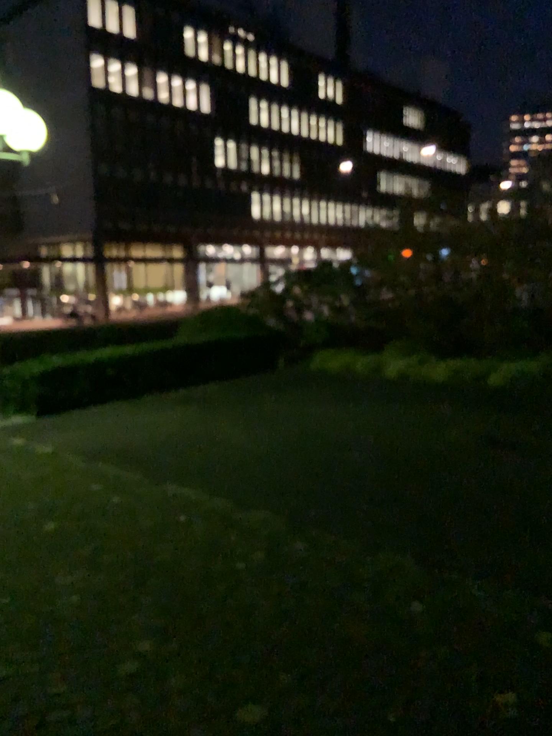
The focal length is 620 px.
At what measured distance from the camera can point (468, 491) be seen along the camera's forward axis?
4.50 meters

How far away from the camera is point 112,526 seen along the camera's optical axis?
4.07 m

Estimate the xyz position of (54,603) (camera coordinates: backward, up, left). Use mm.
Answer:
(-3074, -1201, 1084)

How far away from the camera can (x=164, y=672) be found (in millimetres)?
2510

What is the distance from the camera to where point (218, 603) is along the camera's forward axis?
3.03 m

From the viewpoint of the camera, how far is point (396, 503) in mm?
4332

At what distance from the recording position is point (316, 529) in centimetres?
393

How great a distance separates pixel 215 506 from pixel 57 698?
2.07 meters

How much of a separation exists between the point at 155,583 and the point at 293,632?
87 centimetres

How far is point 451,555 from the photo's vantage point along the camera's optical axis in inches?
138

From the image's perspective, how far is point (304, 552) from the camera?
141 inches

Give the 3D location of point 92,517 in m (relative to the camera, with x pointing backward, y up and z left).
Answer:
(-4.22, -1.07, 1.24)

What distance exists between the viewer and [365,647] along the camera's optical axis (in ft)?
8.65

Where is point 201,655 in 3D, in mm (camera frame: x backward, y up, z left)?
(-2611, -1236, 308)
